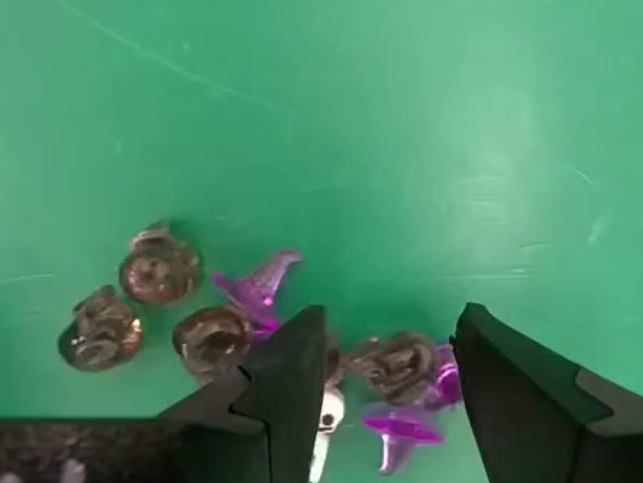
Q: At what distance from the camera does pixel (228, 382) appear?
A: About 7.0 centimetres.
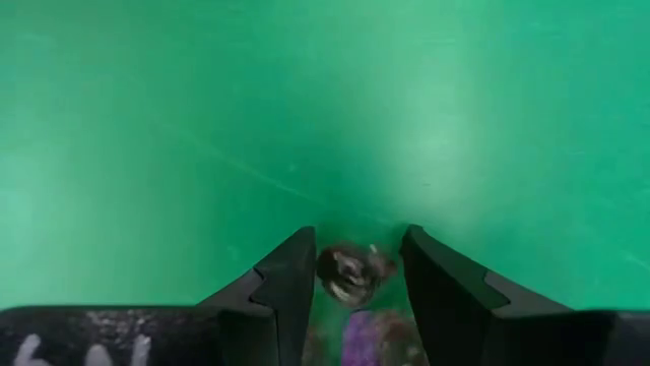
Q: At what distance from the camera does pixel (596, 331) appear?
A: About 3.7 centimetres.
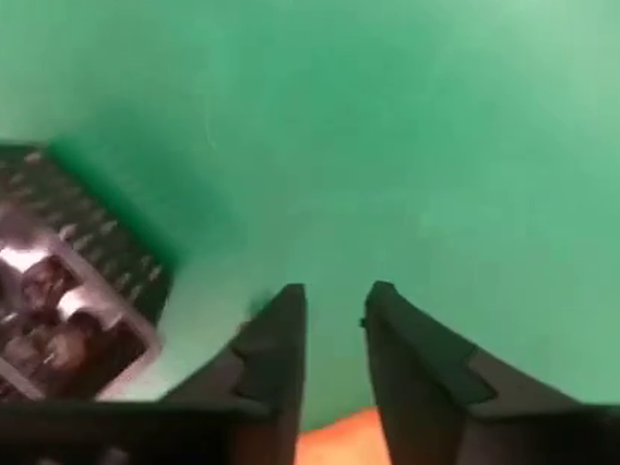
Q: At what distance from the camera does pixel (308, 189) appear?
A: About 19.4 centimetres.
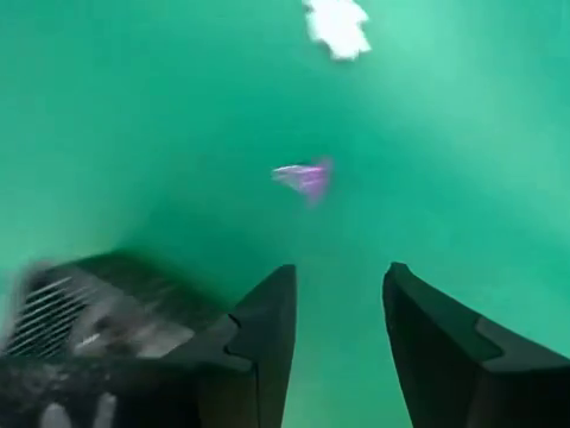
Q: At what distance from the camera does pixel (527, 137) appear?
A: About 16.8 centimetres.
